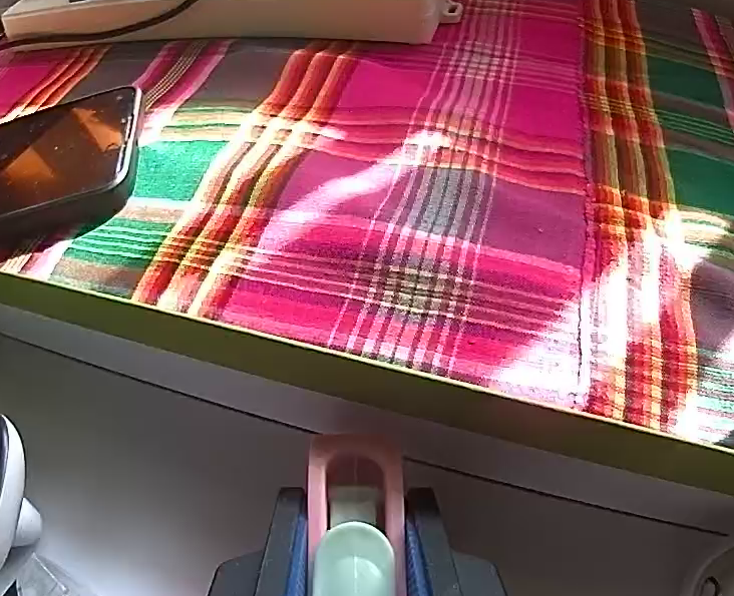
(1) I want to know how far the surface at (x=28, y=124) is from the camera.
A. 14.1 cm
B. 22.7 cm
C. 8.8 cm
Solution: B.
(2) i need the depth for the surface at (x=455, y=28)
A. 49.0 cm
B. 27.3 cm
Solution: B.
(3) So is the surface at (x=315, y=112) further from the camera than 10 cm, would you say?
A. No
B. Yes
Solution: B.
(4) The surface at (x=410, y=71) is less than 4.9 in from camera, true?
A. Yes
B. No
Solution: B.
